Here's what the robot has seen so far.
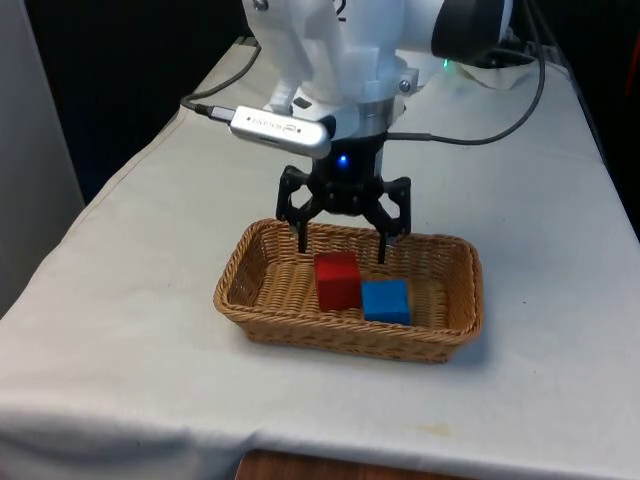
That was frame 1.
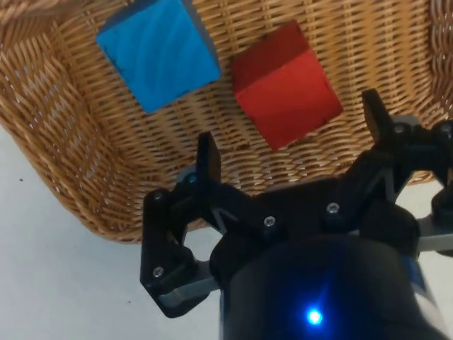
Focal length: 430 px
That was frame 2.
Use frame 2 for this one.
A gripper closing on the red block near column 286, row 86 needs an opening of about 4.9 cm.
